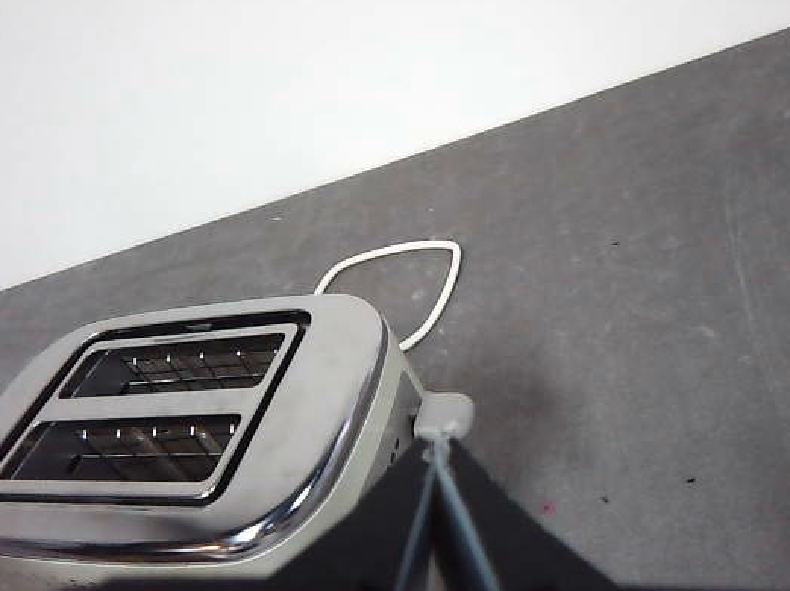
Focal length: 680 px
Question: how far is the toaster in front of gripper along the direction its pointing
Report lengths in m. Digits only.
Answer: 0.180

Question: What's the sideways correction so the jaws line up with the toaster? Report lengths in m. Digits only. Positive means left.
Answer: 0.125

